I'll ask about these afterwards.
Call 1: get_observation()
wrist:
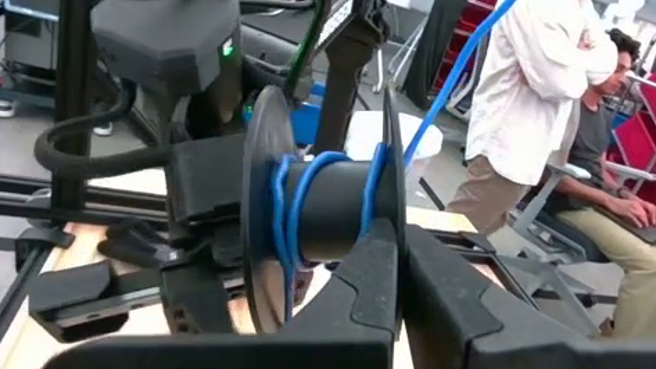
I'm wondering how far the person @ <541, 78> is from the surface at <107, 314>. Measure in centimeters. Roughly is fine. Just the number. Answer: 121
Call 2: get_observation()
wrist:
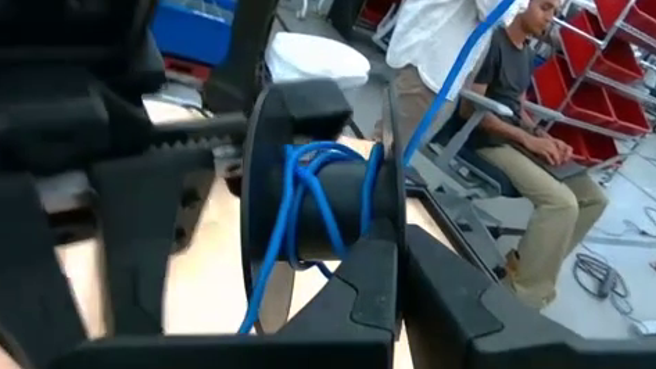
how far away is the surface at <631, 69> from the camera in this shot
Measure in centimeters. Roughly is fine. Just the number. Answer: 292
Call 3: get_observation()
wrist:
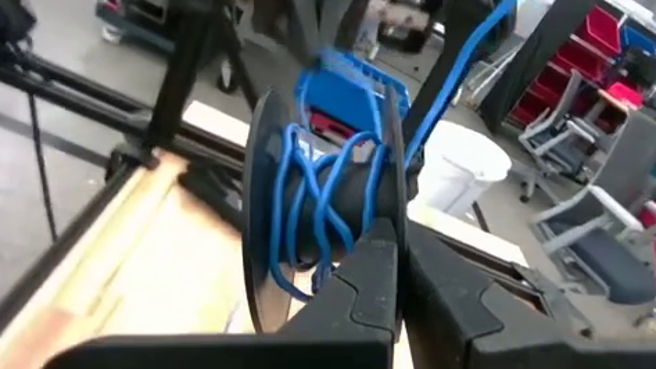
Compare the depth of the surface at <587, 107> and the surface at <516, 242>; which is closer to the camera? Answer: surface at <516, 242>
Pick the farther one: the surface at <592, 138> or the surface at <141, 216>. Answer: surface at <592, 138>
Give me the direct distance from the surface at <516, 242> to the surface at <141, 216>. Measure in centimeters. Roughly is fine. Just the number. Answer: 275
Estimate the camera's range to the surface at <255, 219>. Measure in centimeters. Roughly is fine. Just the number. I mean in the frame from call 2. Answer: 12
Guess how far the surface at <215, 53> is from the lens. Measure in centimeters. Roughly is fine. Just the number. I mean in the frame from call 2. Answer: 201
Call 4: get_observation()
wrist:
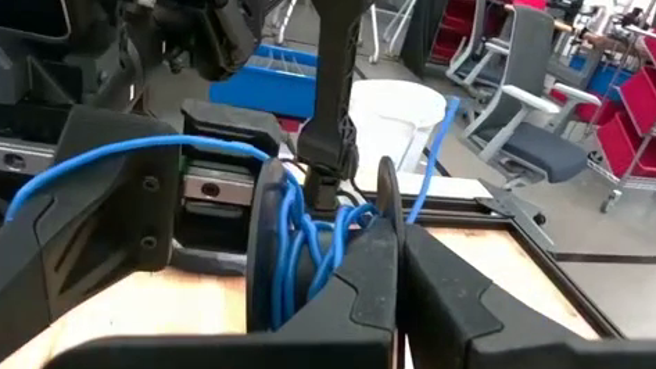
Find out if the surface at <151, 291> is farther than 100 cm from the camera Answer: no
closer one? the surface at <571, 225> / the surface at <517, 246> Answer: surface at <517, 246>
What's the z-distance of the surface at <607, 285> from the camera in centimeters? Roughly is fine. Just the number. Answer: 217
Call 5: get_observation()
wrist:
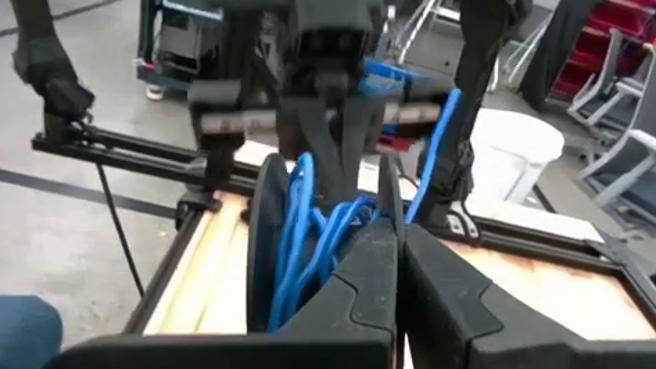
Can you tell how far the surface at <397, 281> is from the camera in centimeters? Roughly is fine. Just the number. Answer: 8
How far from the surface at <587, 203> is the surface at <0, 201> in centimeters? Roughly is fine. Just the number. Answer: 314
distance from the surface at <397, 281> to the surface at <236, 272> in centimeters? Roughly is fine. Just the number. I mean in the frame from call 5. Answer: 54
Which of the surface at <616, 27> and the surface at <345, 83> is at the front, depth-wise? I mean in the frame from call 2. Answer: surface at <345, 83>
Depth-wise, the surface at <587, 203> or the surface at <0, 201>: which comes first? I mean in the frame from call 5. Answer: surface at <0, 201>
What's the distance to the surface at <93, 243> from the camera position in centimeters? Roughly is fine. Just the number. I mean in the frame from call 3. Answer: 51
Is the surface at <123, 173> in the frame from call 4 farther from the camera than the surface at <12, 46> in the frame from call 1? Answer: no
